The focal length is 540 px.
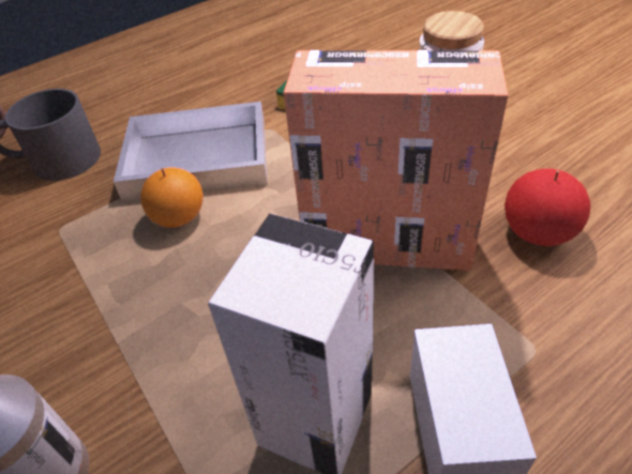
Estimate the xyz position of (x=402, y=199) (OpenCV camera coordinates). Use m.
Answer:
(0.073, -0.032, 0.460)

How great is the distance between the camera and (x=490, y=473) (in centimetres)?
35.0

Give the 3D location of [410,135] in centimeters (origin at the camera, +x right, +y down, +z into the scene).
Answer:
(7.2, -7.8, 40.9)

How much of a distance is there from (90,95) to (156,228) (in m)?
0.322

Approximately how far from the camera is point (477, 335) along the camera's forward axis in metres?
0.393

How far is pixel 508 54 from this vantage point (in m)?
0.778

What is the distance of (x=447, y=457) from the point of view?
33.8 centimetres

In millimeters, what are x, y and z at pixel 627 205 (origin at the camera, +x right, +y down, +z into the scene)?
(320, -32, 561)

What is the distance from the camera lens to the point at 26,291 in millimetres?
536

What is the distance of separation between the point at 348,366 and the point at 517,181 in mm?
286

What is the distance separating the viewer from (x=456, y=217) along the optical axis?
1.532ft

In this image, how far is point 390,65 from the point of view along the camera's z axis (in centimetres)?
41.0

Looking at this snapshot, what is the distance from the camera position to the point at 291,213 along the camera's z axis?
58.4 centimetres

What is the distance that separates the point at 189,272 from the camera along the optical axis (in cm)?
53.8
